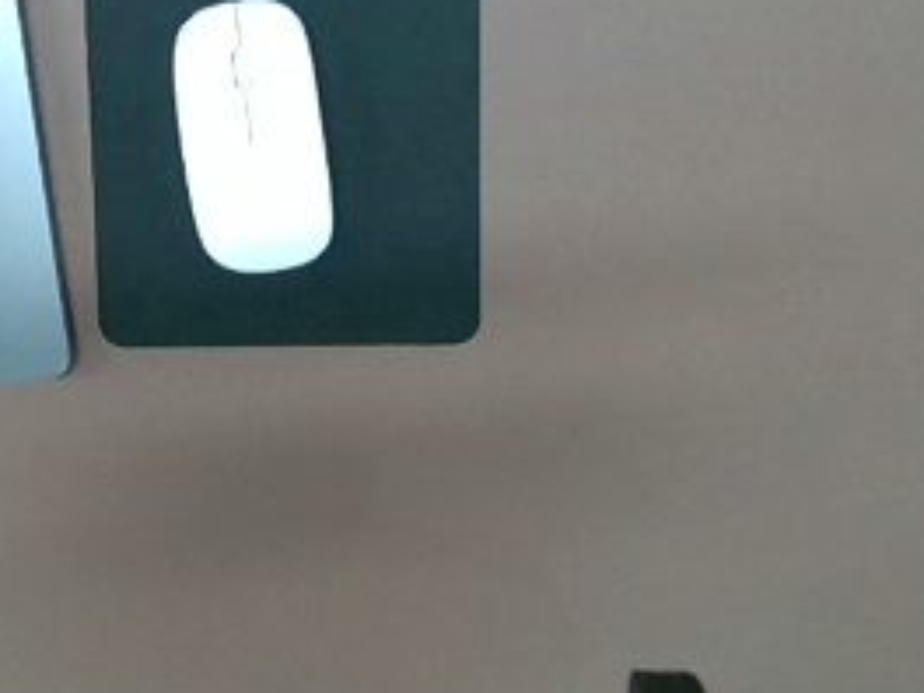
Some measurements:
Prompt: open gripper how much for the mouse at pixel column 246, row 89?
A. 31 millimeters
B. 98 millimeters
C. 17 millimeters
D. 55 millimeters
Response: D

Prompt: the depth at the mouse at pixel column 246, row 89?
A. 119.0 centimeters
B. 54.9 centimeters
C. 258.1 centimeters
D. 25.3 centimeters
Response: B

